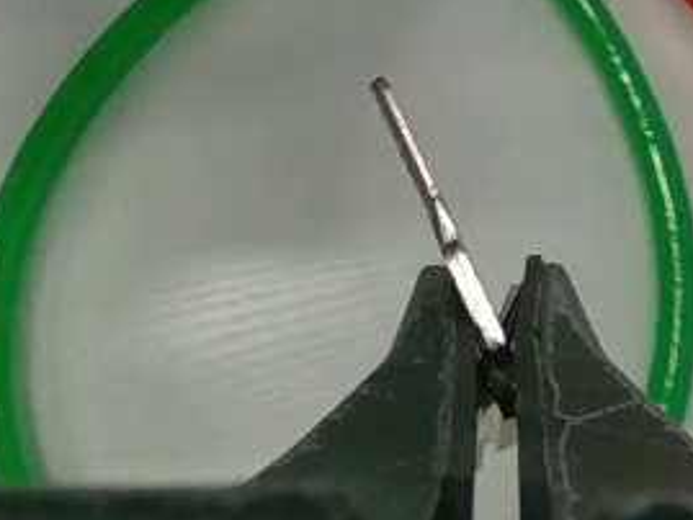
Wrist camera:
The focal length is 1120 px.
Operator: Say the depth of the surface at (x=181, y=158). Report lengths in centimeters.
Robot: 30.6
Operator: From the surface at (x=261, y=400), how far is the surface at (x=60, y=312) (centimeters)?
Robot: 5.5
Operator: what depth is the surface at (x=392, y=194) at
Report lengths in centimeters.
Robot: 30.4
